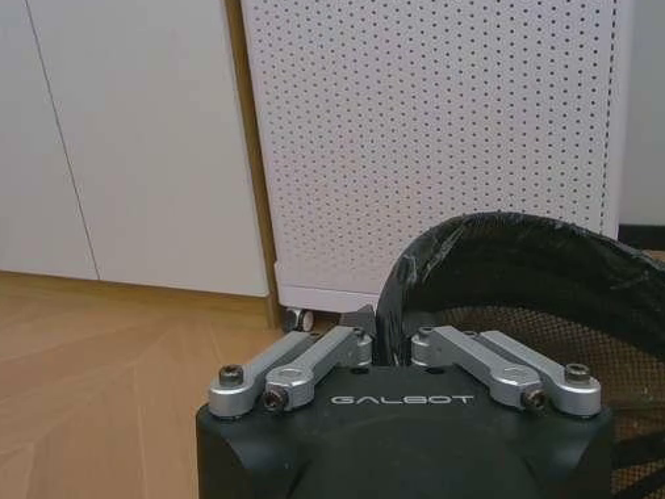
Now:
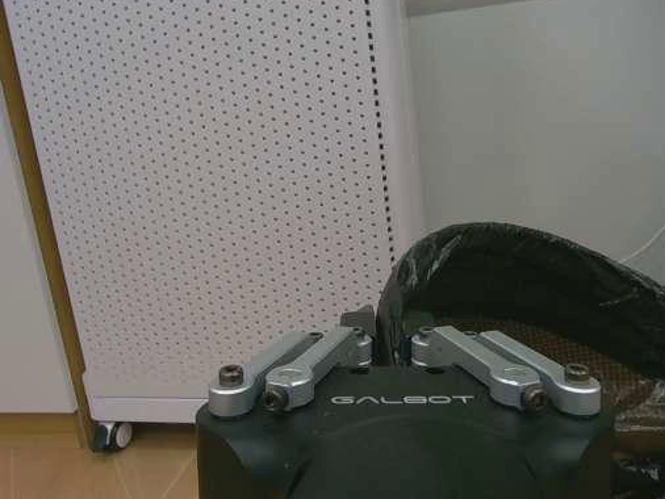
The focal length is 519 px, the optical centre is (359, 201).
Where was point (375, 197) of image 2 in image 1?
[597, 112]
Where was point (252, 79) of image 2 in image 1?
out of view
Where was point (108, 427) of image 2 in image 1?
[296, 312]
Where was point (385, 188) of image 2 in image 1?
[609, 103]
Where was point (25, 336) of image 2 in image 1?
[227, 226]
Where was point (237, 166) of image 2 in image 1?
[452, 73]
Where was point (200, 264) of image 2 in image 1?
[402, 169]
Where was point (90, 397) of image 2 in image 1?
[279, 284]
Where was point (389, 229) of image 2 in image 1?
[606, 145]
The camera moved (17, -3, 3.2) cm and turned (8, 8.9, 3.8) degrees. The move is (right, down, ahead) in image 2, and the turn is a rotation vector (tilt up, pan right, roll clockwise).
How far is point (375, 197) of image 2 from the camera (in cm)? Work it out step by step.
Same point in image 1: (597, 112)
Lens distortion: small
Without the rotation = (597, 112) rotated by (-8, -8.9, -3.8) degrees = (499, 176)
Shift in x = 499 − 375 = 124 px
Pixels from centre = 499 − 359 = 140 px
Depth = (focal length × move right − pixels from centre × move ahead) / shift = (519 × 17 − 140 × 3.2) / 124 = (8823 − 448) / 124 = 8375 / 124 = 67.5 cm
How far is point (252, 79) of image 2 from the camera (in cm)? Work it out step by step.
Same point in image 1: out of view, so can't triangulate
Depth ≈ 66.5 cm
